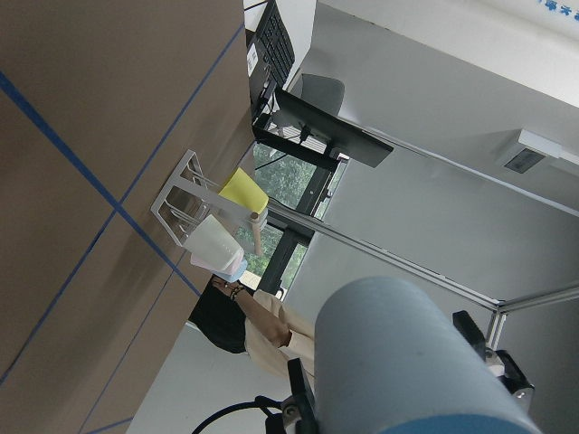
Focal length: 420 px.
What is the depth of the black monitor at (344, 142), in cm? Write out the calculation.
Real size ~ 31.2 cm
Edge pixels: (280, 110), (381, 161)
Apparent size = sqrt((381 - 280)**2 + (161 - 110)**2) = 113 px
Distance from the camera = focal length * real size / apparent size = 420 * 31.2 / 113 = 116.0 cm
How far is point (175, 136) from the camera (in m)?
0.693
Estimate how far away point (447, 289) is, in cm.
139.6
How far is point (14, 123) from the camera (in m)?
0.373
